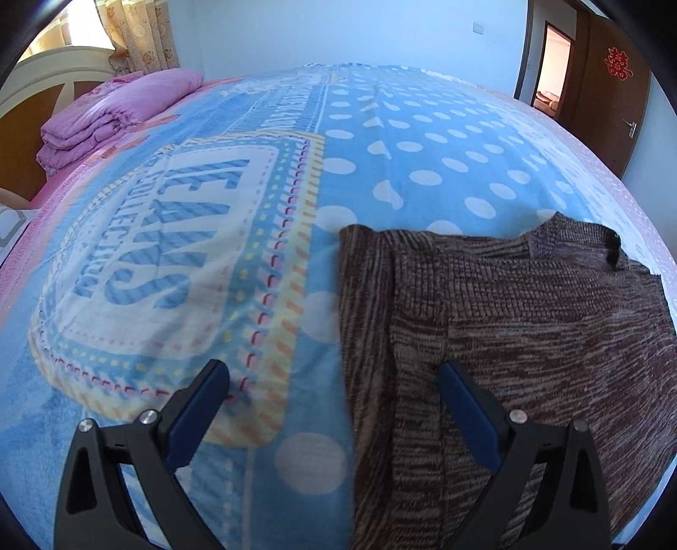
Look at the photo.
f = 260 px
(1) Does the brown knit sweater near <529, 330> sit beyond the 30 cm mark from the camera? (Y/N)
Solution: N
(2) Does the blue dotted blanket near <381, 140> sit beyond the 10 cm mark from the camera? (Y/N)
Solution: Y
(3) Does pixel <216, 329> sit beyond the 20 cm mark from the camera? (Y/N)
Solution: N
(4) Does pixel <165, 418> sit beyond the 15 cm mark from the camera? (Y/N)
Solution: N
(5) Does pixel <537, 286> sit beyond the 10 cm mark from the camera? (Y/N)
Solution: Y
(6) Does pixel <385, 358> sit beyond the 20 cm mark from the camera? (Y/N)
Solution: N
